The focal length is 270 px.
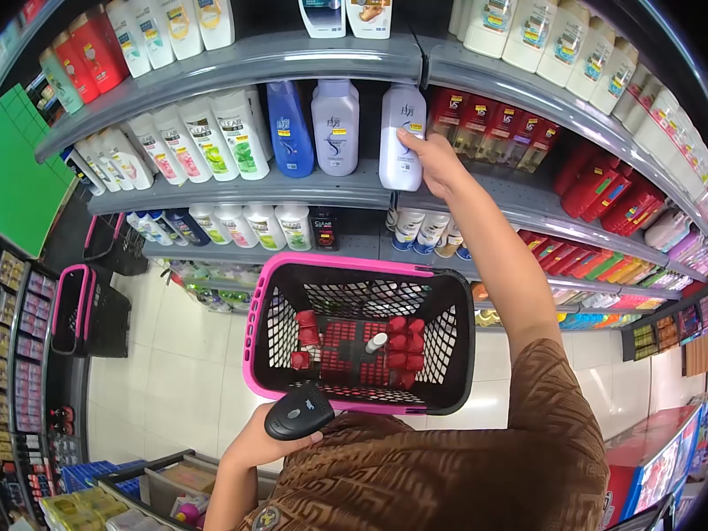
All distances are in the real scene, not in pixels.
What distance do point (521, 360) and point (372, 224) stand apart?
64.4 centimetres

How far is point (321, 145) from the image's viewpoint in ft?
1.50

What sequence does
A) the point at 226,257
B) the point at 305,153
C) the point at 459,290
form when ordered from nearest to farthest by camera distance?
the point at 305,153 → the point at 459,290 → the point at 226,257

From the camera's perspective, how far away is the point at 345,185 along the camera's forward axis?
0.52 m

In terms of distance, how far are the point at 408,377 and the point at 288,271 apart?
1.607 ft

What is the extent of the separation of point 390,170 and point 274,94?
0.748ft

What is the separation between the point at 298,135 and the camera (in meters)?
0.42

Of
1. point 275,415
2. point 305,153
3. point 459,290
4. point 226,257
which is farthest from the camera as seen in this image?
point 226,257

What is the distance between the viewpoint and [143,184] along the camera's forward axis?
50.4cm

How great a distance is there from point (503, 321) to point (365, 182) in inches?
14.01

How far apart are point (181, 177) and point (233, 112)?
239 mm

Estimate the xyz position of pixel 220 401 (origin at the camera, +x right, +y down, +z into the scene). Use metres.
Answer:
(-0.787, 0.807, 1.331)

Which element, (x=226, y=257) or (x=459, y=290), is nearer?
(x=459, y=290)

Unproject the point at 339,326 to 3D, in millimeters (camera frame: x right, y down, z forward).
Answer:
(-57, 247, 1076)

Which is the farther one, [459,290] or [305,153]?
[459,290]

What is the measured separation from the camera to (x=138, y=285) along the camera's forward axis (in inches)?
60.55

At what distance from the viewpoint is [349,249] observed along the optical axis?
836 millimetres

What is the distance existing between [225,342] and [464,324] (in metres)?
1.36

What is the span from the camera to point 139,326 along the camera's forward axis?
1.43 m

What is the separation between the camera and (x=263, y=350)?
679 mm

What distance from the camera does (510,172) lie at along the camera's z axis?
0.59 meters

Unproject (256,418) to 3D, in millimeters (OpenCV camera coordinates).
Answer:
(-130, 207, 310)
